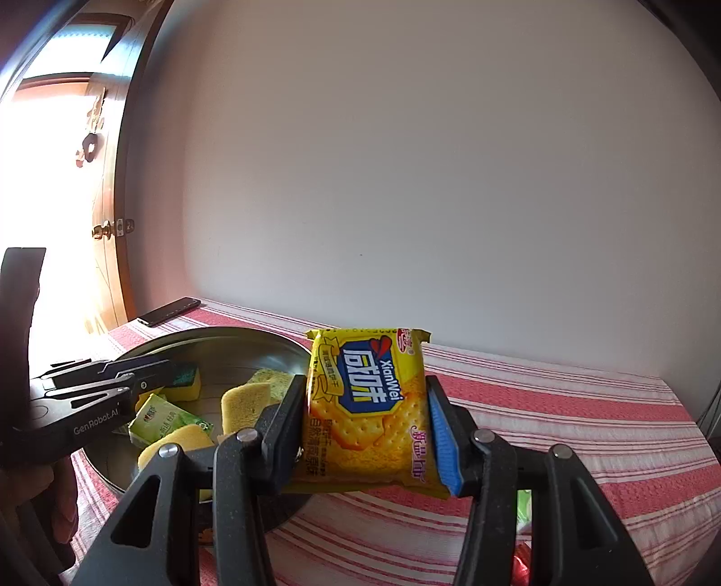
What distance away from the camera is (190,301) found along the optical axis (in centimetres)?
56.8

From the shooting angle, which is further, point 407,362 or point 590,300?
point 590,300

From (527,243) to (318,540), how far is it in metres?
0.449

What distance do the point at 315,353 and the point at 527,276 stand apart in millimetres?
393

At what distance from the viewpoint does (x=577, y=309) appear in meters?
0.360

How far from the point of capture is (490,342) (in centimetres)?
43.3

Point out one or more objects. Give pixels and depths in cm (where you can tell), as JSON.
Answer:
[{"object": "yellow cracker packet", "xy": [365, 406], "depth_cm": 9.4}, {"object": "tin", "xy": [216, 334], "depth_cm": 32.5}, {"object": "sponge", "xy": [191, 437]}]

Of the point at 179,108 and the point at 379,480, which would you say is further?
the point at 179,108

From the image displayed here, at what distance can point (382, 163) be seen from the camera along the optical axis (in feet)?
1.318

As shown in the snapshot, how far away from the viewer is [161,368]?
0.164 m

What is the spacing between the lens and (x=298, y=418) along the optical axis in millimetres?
89

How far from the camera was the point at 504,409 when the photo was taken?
29.8 centimetres

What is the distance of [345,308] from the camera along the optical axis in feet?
1.665

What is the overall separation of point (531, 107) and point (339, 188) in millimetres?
359

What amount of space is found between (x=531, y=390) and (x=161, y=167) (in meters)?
1.029

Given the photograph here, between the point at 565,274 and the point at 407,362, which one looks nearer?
the point at 407,362

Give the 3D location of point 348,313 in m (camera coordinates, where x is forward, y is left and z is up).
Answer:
(0.509, 0.028, -0.006)

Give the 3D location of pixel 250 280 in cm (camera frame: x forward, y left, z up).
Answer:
(56.8, 24.7, 6.6)
